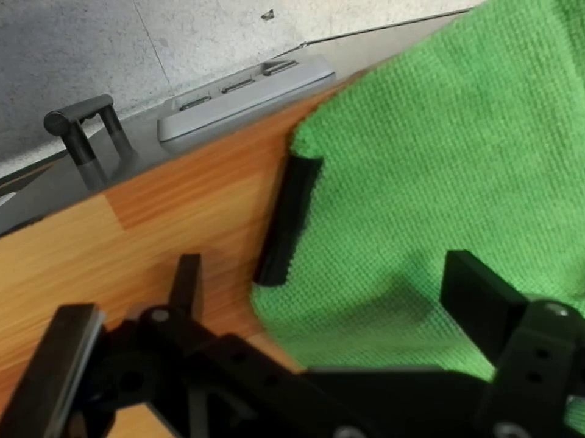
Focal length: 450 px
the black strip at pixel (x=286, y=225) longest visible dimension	52 mm
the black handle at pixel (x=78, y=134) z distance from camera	313 mm
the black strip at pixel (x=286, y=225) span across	13 mm
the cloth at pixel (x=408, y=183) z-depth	163 mm
